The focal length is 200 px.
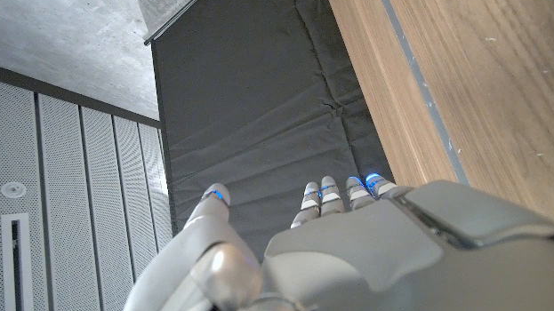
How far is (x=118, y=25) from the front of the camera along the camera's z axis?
3.320ft

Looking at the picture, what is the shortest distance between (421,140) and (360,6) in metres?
0.248

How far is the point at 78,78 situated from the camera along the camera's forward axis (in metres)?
1.220

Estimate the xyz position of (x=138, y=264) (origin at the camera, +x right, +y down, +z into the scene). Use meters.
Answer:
(-0.935, 0.677, 1.311)

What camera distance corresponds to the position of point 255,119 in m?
0.749

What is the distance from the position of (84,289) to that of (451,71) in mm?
1631

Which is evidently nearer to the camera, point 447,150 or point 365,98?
point 447,150

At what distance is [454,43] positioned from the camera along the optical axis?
182mm

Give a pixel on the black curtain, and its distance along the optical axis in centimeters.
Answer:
[260, 109], 74.4 centimeters

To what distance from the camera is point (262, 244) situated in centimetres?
68.2

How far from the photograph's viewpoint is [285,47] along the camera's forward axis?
72.7 centimetres

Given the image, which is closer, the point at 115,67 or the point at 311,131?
the point at 311,131

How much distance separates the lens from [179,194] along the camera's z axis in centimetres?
85.0

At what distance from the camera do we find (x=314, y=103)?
2.151ft

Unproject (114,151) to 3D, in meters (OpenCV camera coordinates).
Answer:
(-1.173, -0.025, 1.433)

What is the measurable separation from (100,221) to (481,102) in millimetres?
1691

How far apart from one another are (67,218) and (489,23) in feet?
5.418

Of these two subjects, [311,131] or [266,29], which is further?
[266,29]
